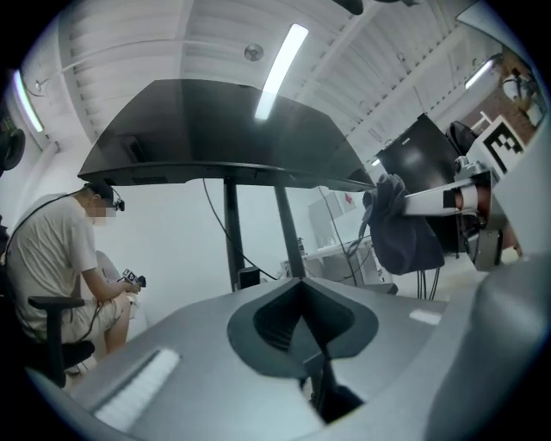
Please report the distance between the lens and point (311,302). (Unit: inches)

Roughly 3.1 inches.

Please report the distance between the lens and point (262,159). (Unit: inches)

Roughly 12.6 inches.

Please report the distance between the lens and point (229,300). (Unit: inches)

Roughly 2.7 inches.

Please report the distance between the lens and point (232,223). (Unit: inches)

Roughly 13.4 inches.

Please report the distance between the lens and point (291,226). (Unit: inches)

Roughly 15.8 inches.

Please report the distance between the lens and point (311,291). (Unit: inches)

Roughly 3.2 inches.

